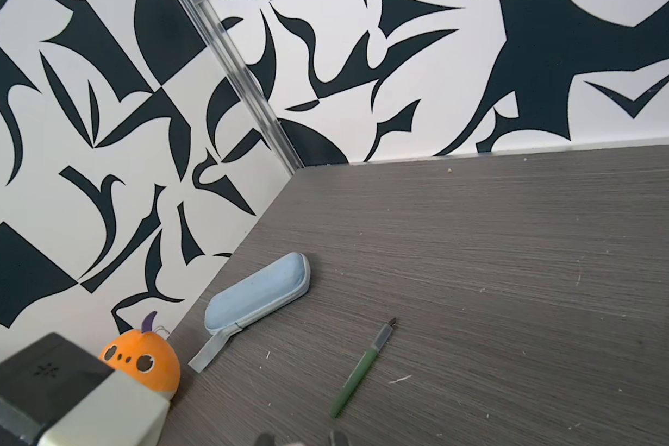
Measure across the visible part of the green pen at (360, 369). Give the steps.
Real span ≈ 12.1 cm
Edges: (330, 416), (394, 318)
Span in pixels = √((394 - 330)² + (416 - 318)²) = 117 px
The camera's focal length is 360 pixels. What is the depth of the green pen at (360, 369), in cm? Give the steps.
Distance = focal length × real span / span in pixels = 360 × 12.1 / 117 = 37.2 cm
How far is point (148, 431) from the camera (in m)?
0.11
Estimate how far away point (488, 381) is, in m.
0.32
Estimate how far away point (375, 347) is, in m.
0.40
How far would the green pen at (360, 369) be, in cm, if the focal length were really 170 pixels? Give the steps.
Distance = focal length × real span / span in pixels = 170 × 12.1 / 117 = 17.6 cm
